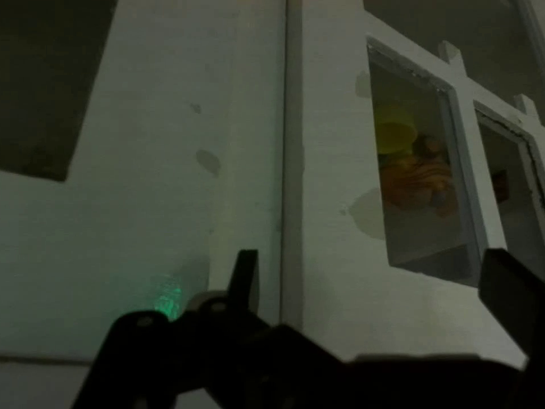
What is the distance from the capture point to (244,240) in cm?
21.0

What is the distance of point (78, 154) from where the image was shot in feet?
0.555

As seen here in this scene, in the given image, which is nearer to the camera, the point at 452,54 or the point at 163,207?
the point at 163,207

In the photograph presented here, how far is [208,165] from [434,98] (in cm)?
24.5

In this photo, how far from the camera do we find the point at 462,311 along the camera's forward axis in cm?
24.5

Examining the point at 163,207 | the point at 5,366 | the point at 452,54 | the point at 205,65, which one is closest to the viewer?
the point at 5,366

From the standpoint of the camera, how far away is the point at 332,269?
0.209 metres

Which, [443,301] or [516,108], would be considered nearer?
[443,301]

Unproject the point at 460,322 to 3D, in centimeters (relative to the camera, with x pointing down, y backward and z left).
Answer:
(7.0, -24.0, -11.1)

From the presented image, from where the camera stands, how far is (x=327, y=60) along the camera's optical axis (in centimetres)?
27.1

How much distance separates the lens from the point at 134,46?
201 mm

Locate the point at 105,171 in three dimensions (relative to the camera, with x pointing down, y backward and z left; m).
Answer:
(-0.013, -0.172, 0.067)

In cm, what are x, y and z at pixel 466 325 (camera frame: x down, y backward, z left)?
(7.2, -24.3, -11.6)

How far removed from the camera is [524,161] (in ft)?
1.327

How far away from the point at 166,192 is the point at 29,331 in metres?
0.070

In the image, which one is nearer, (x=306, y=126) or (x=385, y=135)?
(x=306, y=126)

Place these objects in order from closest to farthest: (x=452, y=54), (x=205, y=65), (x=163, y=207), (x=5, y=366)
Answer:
(x=5, y=366) → (x=163, y=207) → (x=205, y=65) → (x=452, y=54)

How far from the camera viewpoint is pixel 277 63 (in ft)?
0.890

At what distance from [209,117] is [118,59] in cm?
4.7

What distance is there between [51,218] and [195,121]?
3.02 inches

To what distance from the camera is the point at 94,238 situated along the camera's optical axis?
16.1 cm

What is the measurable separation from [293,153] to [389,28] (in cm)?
16.8

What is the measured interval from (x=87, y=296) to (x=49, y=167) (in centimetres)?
5.6
